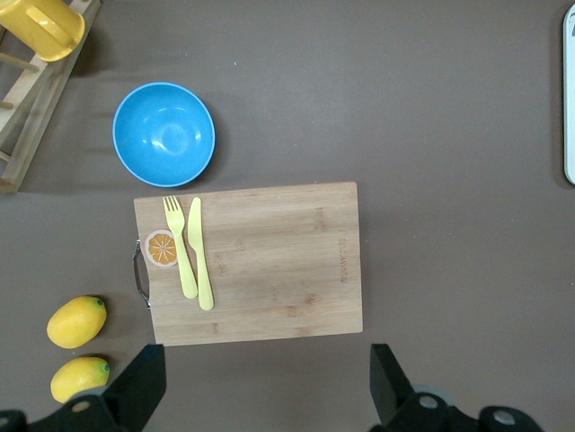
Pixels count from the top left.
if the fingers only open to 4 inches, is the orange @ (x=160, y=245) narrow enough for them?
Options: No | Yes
Yes
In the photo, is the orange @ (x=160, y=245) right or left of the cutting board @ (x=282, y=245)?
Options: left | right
left
